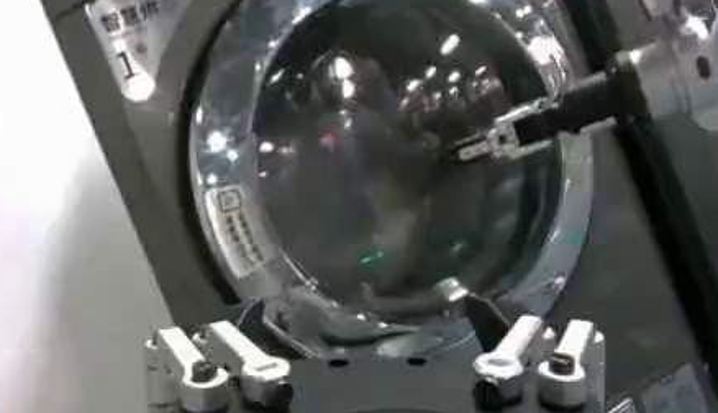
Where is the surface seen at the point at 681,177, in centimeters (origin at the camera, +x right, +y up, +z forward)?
(50.5, 4.6, 85.6)

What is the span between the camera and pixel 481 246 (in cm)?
74.5

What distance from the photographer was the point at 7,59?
1.321 m

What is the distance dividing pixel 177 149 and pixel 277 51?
0.559 feet

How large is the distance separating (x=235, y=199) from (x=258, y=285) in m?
0.104

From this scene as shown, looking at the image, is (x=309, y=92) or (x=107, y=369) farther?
(x=107, y=369)

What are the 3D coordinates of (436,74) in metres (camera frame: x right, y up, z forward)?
(0.109, 0.186, 0.758)

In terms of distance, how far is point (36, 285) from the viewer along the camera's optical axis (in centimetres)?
131.8

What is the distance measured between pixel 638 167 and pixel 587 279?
21.8cm

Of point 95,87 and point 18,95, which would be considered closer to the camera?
point 95,87

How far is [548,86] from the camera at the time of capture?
734 millimetres

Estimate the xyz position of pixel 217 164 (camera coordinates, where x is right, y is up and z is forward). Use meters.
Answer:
(-0.166, 0.049, 0.629)

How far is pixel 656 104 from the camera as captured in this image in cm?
45.9

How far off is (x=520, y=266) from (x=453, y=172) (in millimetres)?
153

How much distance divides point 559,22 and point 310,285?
0.564m

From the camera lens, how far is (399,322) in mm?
660

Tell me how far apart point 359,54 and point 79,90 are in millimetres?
354

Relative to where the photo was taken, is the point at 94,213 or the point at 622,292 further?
the point at 94,213

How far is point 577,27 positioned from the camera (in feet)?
2.795

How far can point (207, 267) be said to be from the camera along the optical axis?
0.637m

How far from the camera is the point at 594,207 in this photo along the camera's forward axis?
33.01 inches
